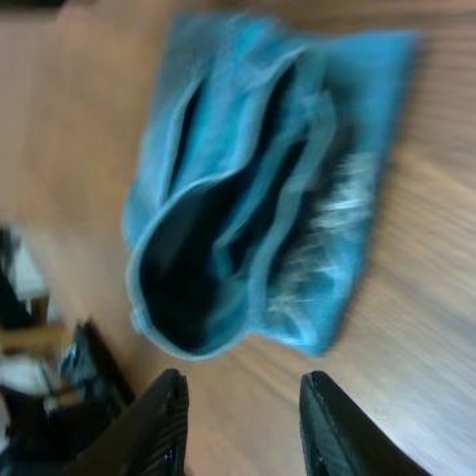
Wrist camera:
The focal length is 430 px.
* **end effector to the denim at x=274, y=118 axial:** 18.6 cm
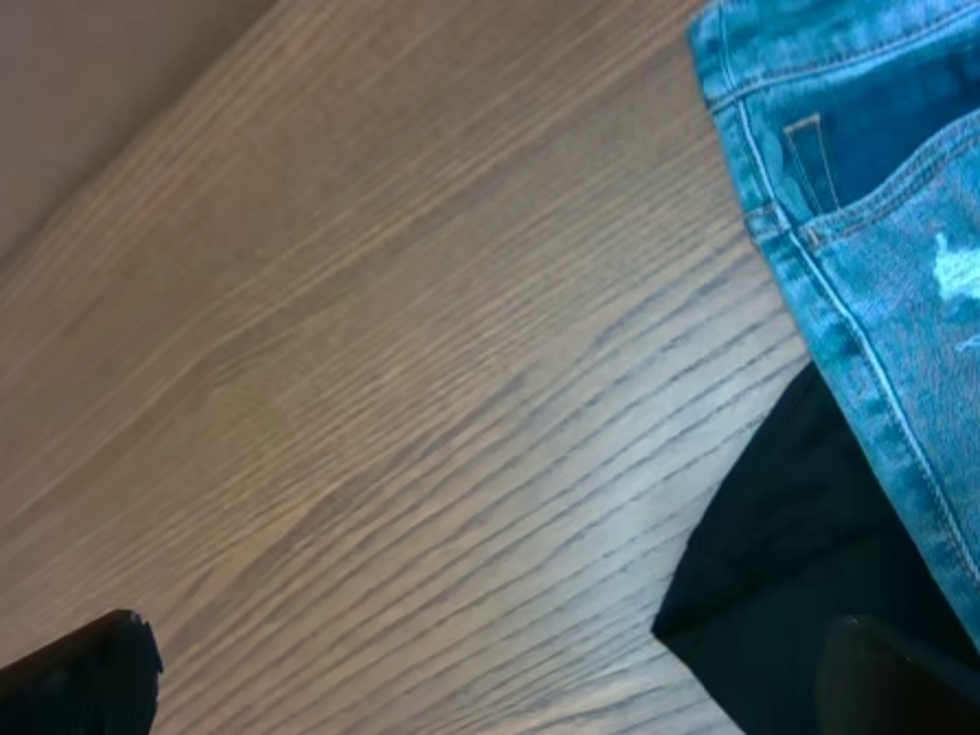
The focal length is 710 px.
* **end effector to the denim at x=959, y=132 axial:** 16.2 cm
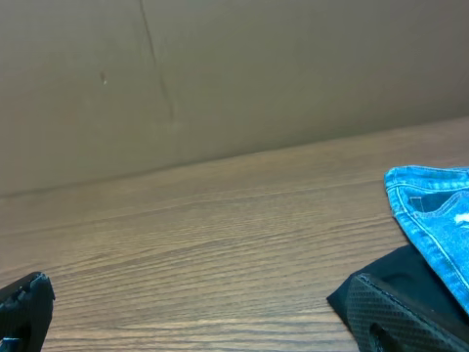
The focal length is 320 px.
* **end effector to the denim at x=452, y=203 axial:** 21.7 cm
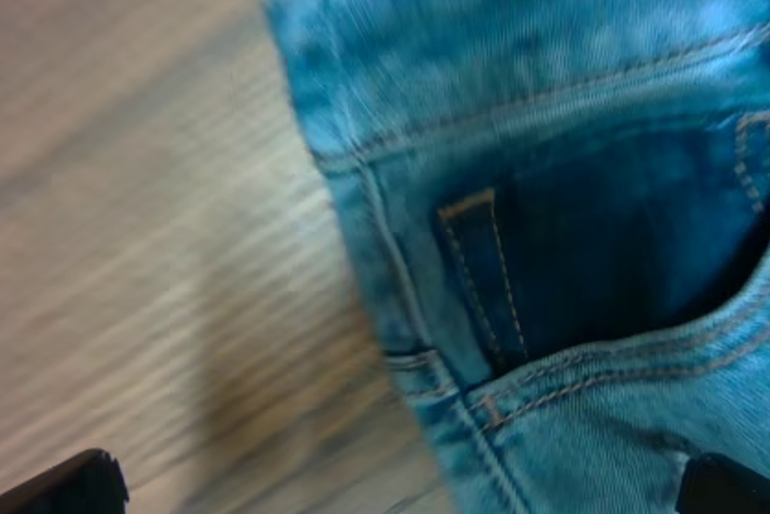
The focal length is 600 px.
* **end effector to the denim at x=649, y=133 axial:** 6.1 cm
